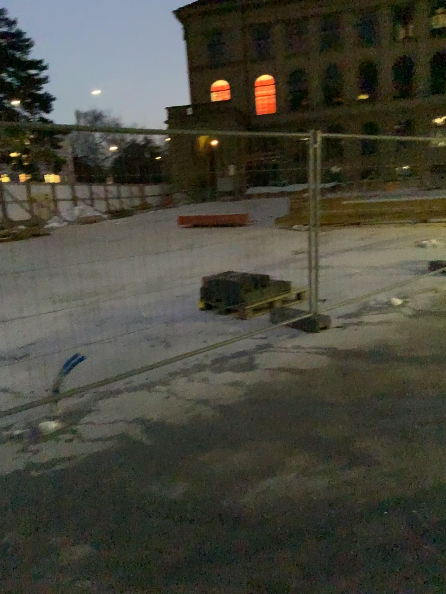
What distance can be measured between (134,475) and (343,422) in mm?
1335

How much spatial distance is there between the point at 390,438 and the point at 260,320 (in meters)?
1.89

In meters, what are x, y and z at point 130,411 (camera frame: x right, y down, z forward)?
(-0.63, 0.83, 3.39)

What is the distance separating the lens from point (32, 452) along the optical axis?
2912mm

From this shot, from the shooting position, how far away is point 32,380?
3.95 metres

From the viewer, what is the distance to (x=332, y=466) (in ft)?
8.65

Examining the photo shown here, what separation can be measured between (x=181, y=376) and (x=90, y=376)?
732mm

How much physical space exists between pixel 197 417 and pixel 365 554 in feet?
4.80

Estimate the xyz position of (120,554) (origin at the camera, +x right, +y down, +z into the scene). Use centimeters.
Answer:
(-43, 112, 208)

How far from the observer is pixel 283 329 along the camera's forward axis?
4746 millimetres

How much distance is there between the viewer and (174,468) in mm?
2691

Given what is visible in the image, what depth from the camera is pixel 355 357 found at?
166 inches

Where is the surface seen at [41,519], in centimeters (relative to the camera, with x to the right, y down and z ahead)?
(-85, 109, 233)

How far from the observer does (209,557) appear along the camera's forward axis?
2.05 metres

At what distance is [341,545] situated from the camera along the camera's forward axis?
6.80 feet

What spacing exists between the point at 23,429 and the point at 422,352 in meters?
3.20

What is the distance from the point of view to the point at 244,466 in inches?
105

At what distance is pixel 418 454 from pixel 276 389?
1157mm
